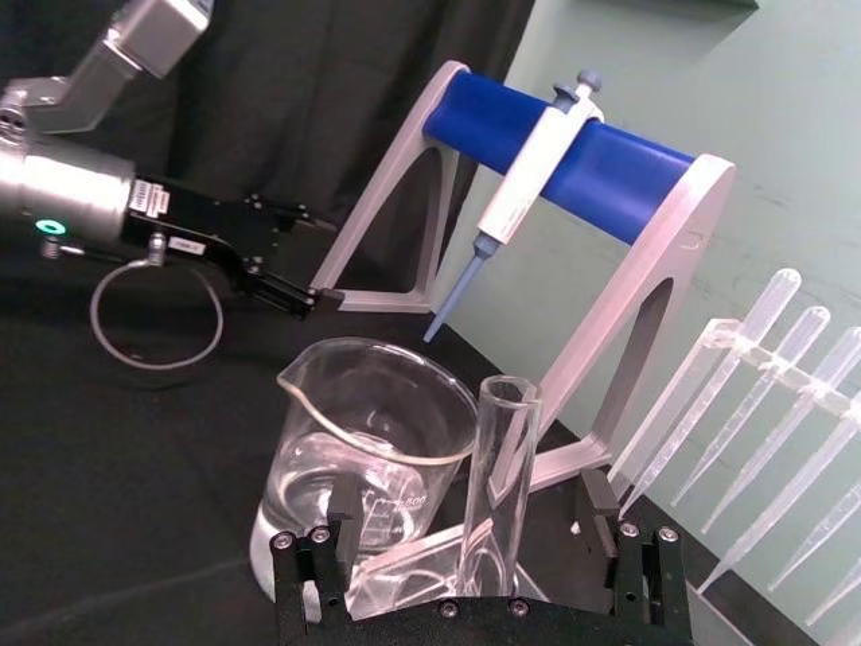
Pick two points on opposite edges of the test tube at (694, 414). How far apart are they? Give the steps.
Real size ≈ 18.6 cm
Endpoints: (636, 500), (794, 269)
Size in the image = √((794 - 636)² + (500 - 269)²) = 280 px
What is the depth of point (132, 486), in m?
0.293
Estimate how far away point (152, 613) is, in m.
0.239
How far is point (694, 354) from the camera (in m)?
0.333
